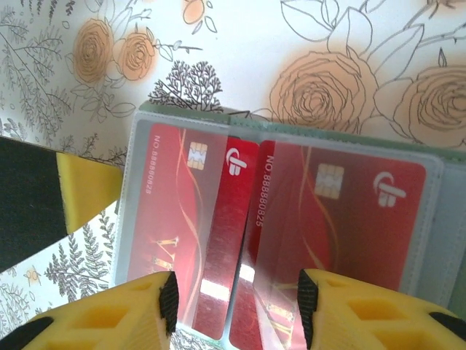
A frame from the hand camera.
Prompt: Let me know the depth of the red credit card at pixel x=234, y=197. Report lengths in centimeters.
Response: 11.3 centimeters

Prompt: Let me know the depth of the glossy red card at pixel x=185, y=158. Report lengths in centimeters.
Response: 12.3 centimeters

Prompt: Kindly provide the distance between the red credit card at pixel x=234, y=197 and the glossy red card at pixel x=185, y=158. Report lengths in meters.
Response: 0.028 meters

